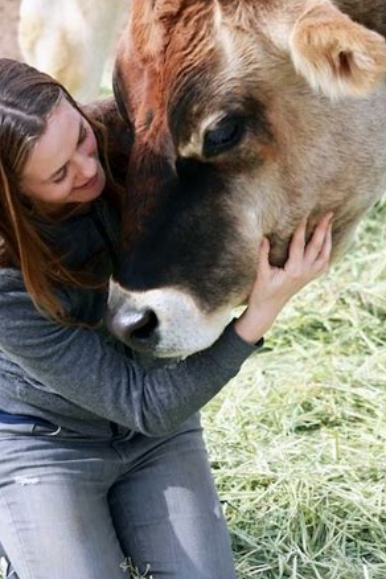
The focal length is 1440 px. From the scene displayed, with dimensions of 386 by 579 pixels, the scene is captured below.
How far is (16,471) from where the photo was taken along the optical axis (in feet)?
12.0

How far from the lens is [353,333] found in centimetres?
522

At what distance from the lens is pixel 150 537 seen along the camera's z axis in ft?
12.3

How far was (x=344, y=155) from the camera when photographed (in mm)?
3419

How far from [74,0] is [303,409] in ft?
6.16

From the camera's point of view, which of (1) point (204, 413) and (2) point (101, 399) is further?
(1) point (204, 413)

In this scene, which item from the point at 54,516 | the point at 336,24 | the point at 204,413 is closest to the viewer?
the point at 336,24

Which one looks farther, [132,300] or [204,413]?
[204,413]

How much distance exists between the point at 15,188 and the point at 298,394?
168cm

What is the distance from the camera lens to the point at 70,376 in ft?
11.4

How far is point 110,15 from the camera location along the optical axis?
5.54 metres

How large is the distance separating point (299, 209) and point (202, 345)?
40 centimetres

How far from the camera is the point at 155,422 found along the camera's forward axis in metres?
3.46

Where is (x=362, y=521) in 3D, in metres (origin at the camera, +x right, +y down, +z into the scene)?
(0.47, 0.64, 4.00)

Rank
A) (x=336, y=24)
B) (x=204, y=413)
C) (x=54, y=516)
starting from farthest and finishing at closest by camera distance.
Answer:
(x=204, y=413)
(x=54, y=516)
(x=336, y=24)

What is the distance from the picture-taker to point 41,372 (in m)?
3.50

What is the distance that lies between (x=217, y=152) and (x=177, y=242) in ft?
0.73

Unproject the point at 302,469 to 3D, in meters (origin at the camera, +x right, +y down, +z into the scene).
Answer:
(0.32, 0.53, 4.27)

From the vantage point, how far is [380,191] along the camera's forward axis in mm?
3601

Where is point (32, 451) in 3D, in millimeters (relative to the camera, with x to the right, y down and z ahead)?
(-408, 411, 3660)

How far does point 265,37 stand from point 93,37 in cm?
236

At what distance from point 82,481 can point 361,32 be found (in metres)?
1.35

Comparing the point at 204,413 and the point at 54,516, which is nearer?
the point at 54,516
